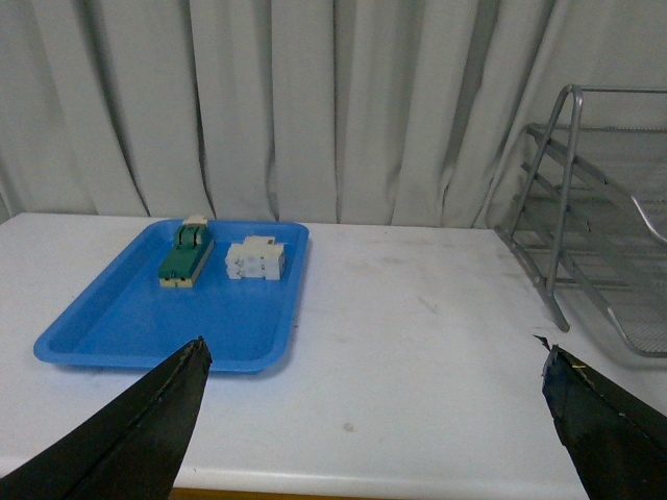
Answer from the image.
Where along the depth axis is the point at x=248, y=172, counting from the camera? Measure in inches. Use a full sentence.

Along the camera's viewing axis, the point at x=248, y=172 is 27.5 inches out.

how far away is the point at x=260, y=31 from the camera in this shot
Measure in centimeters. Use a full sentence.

Looking through the camera, the point at x=260, y=31 is about 57.5 centimeters away.

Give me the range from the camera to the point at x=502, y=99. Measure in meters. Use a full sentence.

The depth of the point at x=502, y=99 is 0.604 meters.

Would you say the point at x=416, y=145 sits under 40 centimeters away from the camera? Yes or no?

No.

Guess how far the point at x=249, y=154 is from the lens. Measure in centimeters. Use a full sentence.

The z-distance from the camera to the point at x=249, y=154 is 67.9 centimeters.

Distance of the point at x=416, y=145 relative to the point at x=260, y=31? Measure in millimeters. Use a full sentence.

In the real scene, the point at x=260, y=31 and the point at x=416, y=145 are separated by 279 millimeters, point to point.

